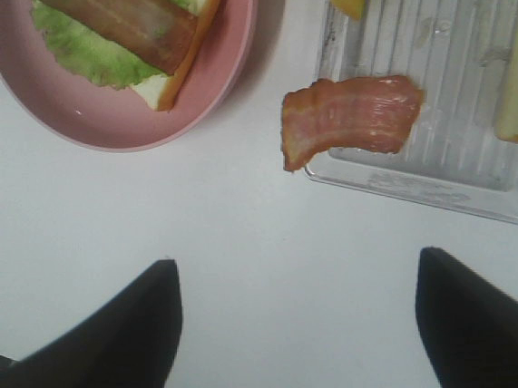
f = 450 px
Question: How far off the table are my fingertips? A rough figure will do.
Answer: The drop is 192mm.

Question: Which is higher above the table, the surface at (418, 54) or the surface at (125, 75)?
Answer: It's the surface at (125, 75).

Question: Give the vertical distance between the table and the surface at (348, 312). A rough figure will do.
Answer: It's 0mm up.

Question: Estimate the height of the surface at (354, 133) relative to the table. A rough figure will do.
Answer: It's 15mm up.

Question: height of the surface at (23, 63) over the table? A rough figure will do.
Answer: Its height is 17mm.

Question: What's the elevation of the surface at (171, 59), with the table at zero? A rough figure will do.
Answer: It's 37mm up.

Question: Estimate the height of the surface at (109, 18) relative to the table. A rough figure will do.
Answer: Its height is 32mm.

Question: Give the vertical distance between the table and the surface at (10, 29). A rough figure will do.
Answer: It's 18mm up.

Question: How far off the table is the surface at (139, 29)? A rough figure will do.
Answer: Its height is 34mm.

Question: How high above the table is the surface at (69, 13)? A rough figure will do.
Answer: Its height is 31mm.

